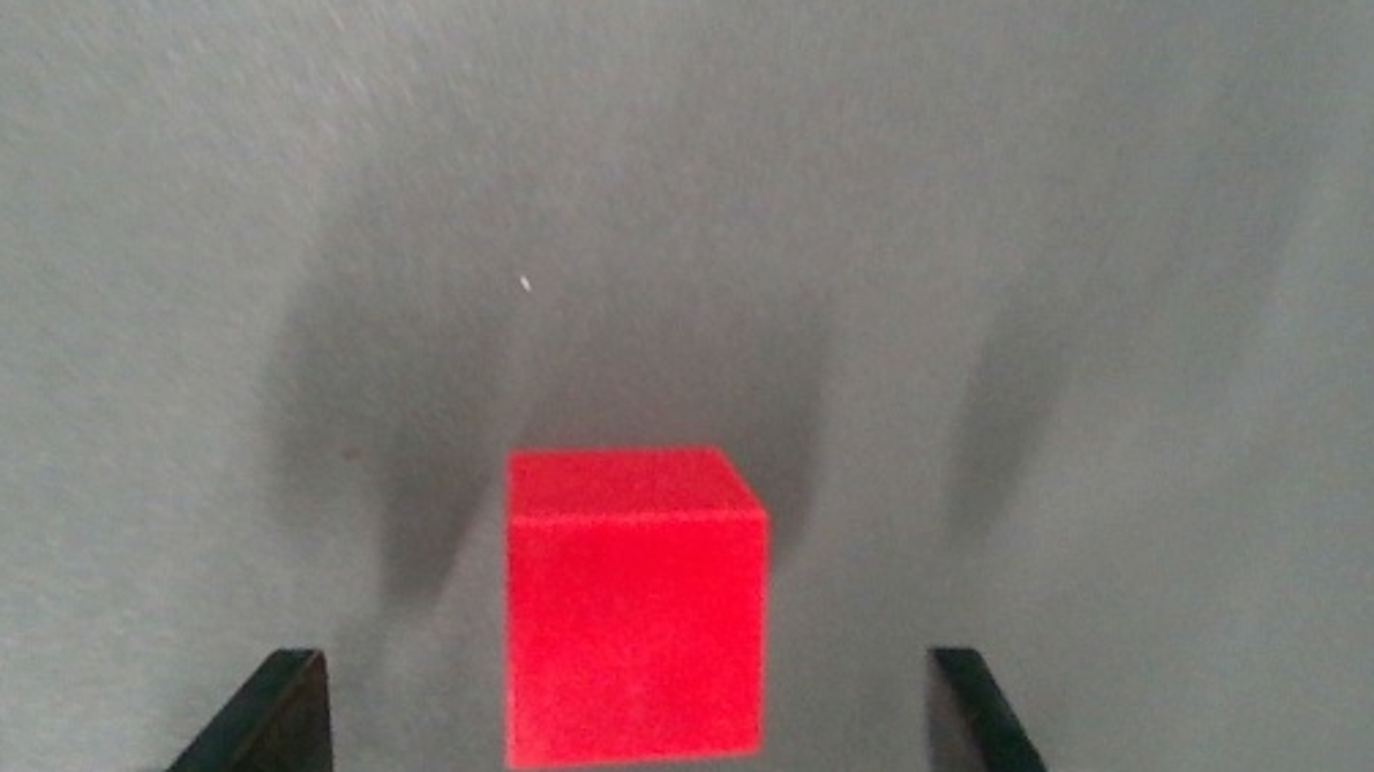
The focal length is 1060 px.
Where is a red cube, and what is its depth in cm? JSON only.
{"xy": [633, 546], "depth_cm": 13.2}
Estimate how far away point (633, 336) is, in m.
0.172
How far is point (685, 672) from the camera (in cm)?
13.5
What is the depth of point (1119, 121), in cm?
18.0
